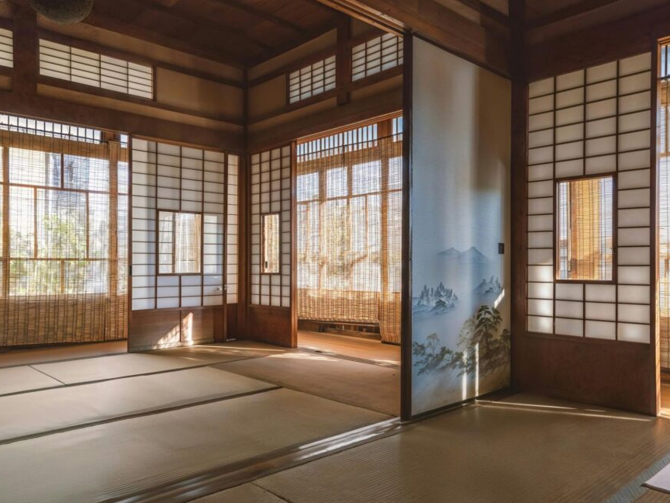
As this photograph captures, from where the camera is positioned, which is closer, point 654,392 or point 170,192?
point 654,392

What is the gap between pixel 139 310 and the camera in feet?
19.0

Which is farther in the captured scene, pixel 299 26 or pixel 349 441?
pixel 299 26

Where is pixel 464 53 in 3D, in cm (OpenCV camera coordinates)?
(93, -142, 367)

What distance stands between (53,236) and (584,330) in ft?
18.4

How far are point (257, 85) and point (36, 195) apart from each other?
2.92m

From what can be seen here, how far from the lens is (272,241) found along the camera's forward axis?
6.49 meters

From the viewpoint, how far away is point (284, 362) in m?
5.09

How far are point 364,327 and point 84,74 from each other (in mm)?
4398

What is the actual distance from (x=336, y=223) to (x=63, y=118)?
329 centimetres

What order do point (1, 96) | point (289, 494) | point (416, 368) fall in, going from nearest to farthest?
point (289, 494)
point (416, 368)
point (1, 96)

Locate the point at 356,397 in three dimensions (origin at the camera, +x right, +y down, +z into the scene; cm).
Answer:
(16, 107, 375)

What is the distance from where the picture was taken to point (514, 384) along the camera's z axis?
4.03 meters

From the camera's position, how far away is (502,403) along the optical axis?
12.0ft

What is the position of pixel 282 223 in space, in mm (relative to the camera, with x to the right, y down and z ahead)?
(-637, -335, 6250)

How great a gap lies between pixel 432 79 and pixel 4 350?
5.28m

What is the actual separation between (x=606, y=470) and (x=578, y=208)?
2.24m

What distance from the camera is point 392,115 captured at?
5.01m

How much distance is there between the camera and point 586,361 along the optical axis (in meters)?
3.65

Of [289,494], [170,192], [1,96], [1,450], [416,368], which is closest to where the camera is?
[289,494]

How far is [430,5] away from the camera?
340 cm

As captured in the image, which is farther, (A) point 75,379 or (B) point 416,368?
(A) point 75,379

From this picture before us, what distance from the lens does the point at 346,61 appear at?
5412 millimetres
